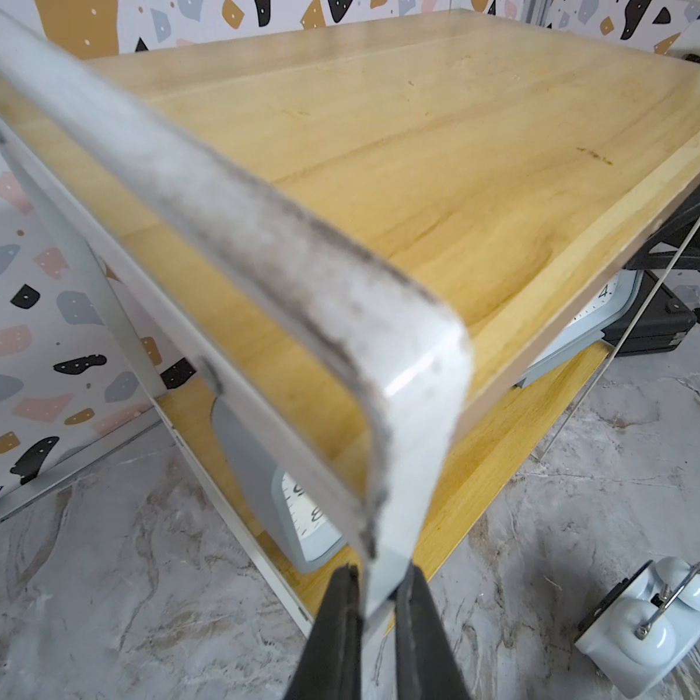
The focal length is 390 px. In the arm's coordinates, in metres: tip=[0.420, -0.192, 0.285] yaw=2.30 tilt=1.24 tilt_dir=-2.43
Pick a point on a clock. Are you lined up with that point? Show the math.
Clock: pixel (298, 526)
Spot straight below the gripper: (379, 586)
Gap right in the image ≈ -0.031 m
Gap up in the image ≈ 0.040 m
Image right, in the arm's axes = (cos(yaw), sin(yaw)) = (cos(2.30), sin(2.30)) = (-0.666, 0.746)
Image up, in the arm's axes = (-sin(yaw), cos(yaw)) = (-0.746, -0.666)
Move = gap right × image right + gap up × image up = -0.031 × (-0.666, 0.746) + 0.040 × (-0.746, -0.666) = (-0.009, -0.050) m
Goal = tip + move = (0.420, -0.192) + (-0.009, -0.050) = (0.411, -0.242) m
Distance to move = √((-0.009)² + (-0.050)²) = 0.051 m
Lined up (within 0.02 m)? 0.051 ≥ 0.02, so no
